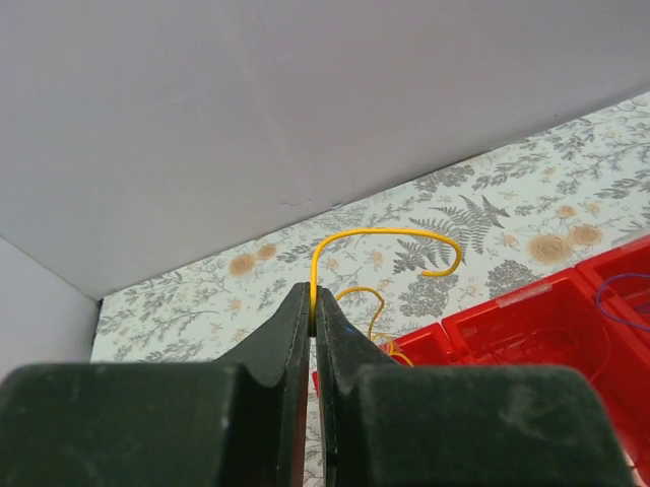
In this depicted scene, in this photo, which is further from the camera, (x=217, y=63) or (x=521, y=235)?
(x=521, y=235)

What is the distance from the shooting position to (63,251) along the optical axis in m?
0.544

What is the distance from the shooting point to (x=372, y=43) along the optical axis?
1.366 ft

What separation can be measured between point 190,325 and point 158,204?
0.540 feet

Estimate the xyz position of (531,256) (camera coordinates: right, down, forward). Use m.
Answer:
(0.236, 0.010, 0.434)

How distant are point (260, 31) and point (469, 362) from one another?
35.5 cm

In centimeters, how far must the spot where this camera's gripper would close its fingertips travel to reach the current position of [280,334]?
5.6

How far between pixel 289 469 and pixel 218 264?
1.754 ft

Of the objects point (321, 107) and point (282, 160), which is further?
point (282, 160)

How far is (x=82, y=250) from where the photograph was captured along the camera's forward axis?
1.800ft

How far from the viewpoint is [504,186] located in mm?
507

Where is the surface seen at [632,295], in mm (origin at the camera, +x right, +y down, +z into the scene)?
(295, 45, 368)

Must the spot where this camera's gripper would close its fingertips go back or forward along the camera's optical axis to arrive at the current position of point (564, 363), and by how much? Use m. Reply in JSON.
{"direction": "forward", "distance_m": 0.203}

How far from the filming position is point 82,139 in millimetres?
431

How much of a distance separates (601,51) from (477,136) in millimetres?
168

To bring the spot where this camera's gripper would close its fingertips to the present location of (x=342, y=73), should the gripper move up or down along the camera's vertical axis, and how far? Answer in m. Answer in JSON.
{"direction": "up", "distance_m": 0.208}

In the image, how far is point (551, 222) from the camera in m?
0.451

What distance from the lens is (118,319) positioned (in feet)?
1.913

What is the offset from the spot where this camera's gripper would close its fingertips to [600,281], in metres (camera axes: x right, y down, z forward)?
(0.228, 0.009, 0.165)

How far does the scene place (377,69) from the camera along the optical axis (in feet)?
1.439

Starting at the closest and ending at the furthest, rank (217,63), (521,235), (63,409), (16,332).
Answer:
(63,409) → (217,63) → (521,235) → (16,332)

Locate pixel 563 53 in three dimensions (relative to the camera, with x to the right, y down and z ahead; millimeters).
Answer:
(295, -233, 472)

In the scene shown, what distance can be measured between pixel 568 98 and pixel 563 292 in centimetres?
32.9

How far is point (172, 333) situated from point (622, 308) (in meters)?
0.490

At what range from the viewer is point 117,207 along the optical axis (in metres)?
0.506

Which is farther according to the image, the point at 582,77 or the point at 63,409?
the point at 582,77

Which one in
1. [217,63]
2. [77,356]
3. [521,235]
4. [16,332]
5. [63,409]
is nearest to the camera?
[63,409]
